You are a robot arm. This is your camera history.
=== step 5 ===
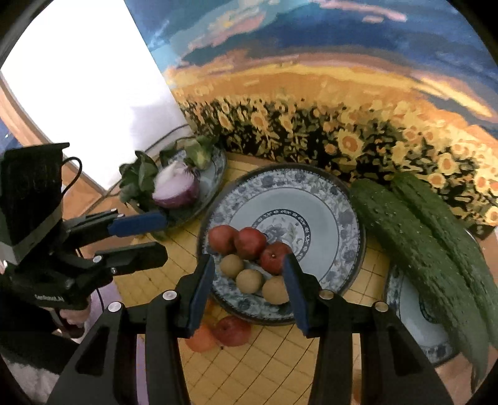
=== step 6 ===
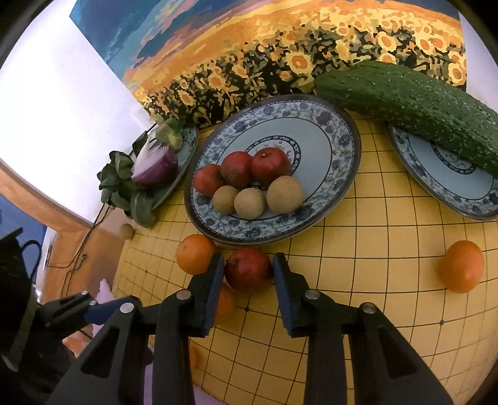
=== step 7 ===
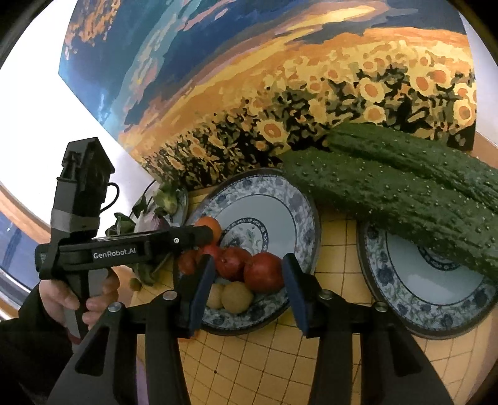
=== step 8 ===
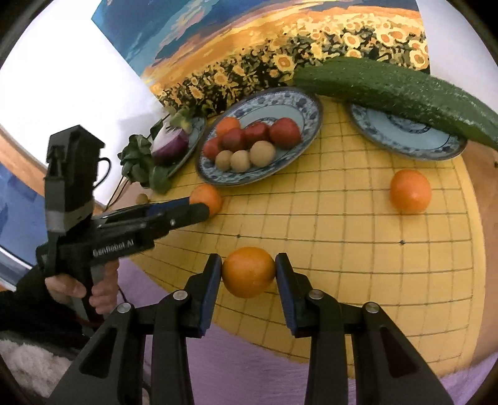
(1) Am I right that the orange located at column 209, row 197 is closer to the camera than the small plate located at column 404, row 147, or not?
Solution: no
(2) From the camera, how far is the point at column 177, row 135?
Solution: 255 mm, roughly.
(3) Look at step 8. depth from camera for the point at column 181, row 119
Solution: Roughly 312 mm from the viewpoint.
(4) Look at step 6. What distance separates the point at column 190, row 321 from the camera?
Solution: About 66 mm from the camera.
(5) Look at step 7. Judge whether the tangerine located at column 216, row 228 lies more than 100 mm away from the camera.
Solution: yes
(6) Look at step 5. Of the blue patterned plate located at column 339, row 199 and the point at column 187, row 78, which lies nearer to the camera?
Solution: That would be the blue patterned plate located at column 339, row 199.
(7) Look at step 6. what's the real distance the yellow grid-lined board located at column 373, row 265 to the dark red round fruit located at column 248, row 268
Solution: Around 81 mm.
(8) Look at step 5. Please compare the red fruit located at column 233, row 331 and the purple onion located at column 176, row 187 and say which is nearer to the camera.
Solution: The closer one is the red fruit.
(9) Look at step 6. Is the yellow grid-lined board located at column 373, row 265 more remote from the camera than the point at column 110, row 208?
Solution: no
